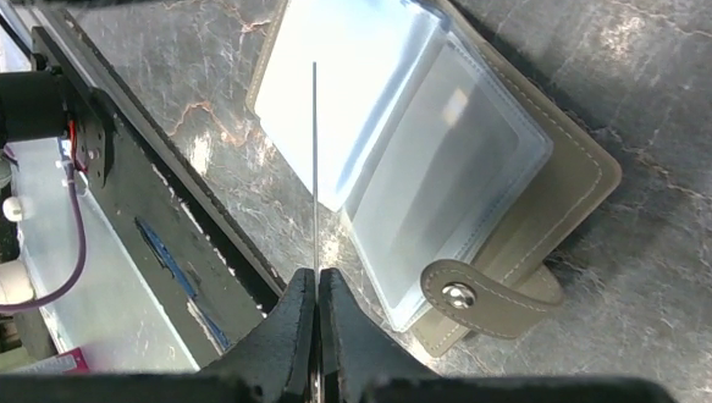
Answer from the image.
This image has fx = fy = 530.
distance from camera to point <55, 12> (metres): 0.496
camera range to point <186, 67> (metres): 0.323
true distance point <448, 138> to point <88, 125> (metres): 0.385
